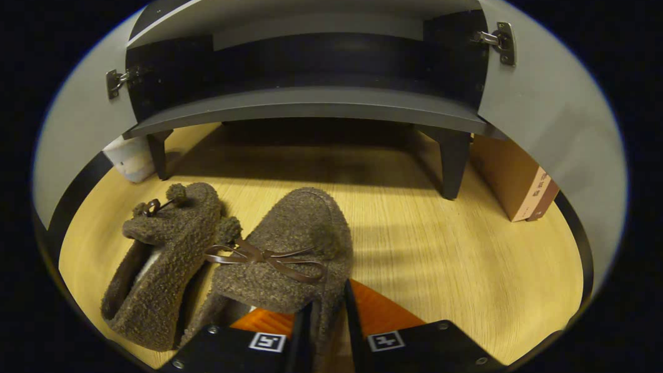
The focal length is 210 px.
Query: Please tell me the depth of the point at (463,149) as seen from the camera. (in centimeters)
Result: 19.3 cm
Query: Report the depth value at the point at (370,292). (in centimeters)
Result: 11.2 cm
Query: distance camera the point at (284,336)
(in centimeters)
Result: 5.9 cm
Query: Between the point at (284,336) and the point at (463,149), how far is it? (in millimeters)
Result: 251 mm
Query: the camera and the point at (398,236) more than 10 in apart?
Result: no
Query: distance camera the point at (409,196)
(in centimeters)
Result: 23.6 cm
